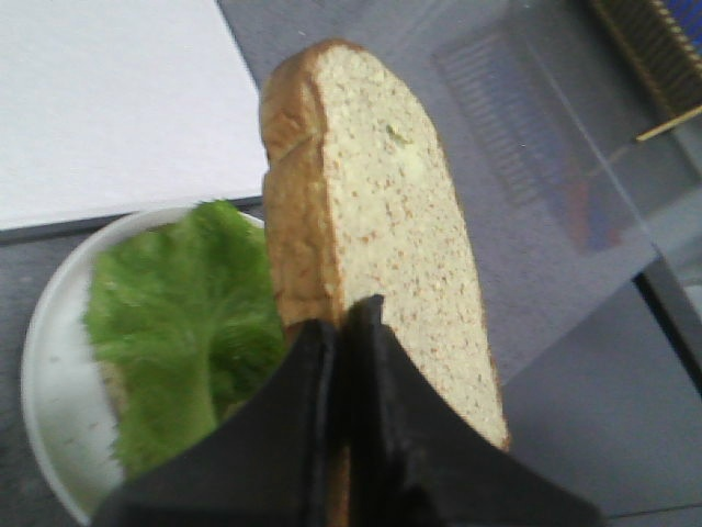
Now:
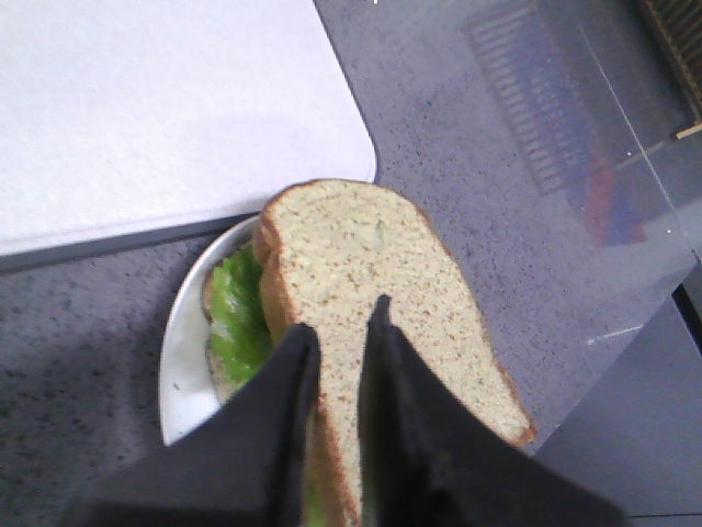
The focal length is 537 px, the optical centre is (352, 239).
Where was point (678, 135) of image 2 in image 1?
[640, 138]
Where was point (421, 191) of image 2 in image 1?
hidden
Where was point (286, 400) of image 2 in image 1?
on the gripper
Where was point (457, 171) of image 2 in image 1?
hidden
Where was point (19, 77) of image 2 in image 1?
out of view
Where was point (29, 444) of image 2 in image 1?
out of view
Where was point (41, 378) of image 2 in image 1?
out of view
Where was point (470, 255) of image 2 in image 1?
hidden
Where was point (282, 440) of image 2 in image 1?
on the gripper
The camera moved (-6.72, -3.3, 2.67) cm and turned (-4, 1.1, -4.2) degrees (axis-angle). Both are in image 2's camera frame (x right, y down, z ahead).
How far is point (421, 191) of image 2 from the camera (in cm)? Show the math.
Same point in image 1: hidden, so can't triangulate
Estimated depth ≈ 40.2 cm
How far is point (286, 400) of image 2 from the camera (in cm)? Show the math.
Same point in image 1: it moves with the camera, so can't triangulate
Estimated depth ≈ 8.3 cm
